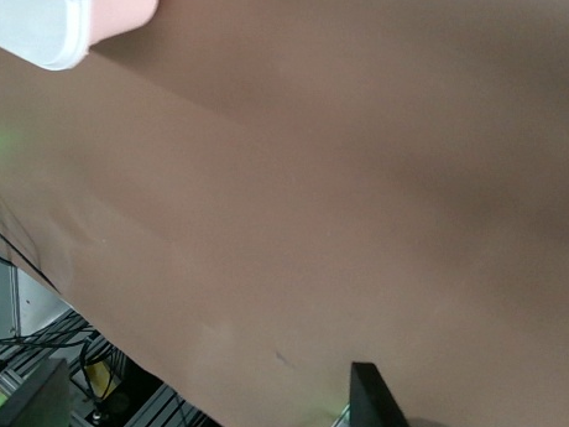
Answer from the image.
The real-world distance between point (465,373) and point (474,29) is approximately 15.2 inches.
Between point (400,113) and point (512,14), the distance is 4.9 inches.
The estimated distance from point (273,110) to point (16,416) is 18.2 inches.
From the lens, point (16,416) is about 4.4 inches away.
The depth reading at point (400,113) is 18.9 inches.
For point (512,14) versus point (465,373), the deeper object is point (465,373).
